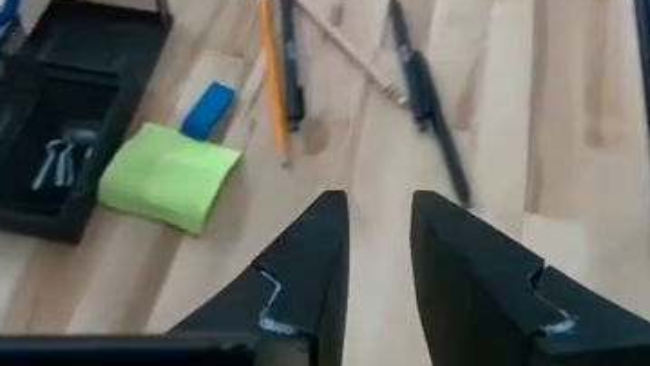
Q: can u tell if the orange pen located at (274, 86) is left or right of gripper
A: Left.
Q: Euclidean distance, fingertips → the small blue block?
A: 34.1 centimeters.
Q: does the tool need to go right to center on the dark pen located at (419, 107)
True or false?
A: True.
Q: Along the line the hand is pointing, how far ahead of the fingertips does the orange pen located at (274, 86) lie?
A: 34.3 centimeters.
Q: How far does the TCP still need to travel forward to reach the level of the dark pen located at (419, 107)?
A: 33.2 centimeters.
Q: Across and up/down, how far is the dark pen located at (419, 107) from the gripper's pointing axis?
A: 5.2 centimeters to the right; 9.1 centimeters down.
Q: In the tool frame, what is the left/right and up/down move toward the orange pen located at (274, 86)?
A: 6.0 centimeters to the left; 7.7 centimeters down.
